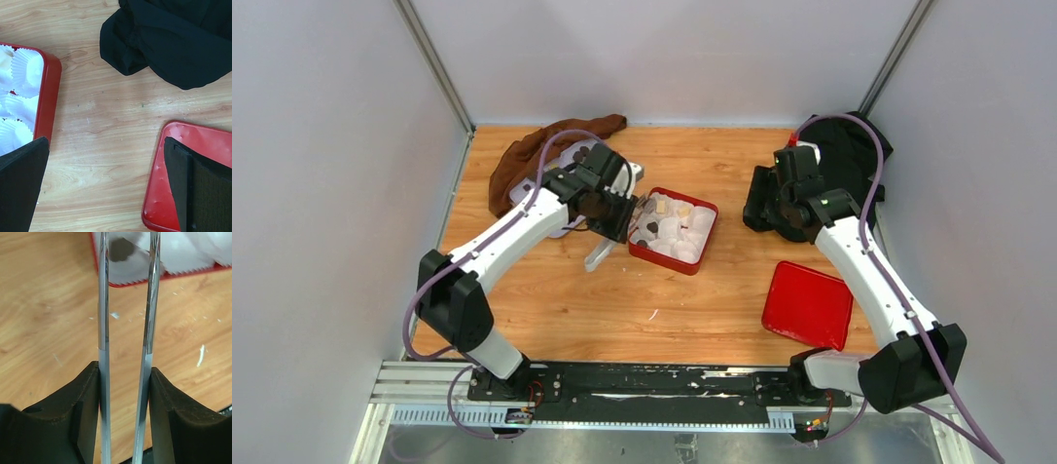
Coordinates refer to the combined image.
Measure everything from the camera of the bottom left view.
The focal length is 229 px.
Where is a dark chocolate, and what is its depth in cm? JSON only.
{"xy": [121, 248], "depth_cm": 23.9}
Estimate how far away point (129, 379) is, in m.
0.321
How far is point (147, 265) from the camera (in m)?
0.241
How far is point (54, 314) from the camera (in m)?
0.271
